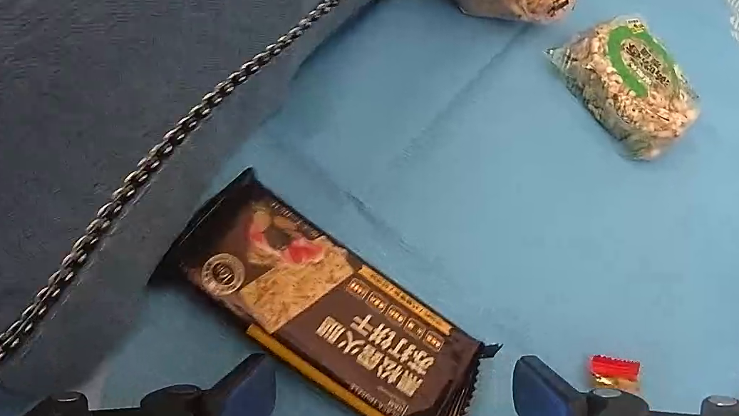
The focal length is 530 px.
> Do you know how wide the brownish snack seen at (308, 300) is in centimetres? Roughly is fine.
4 cm.
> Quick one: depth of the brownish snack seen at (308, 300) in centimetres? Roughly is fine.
17 cm.
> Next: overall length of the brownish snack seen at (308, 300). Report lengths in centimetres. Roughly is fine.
12 cm.
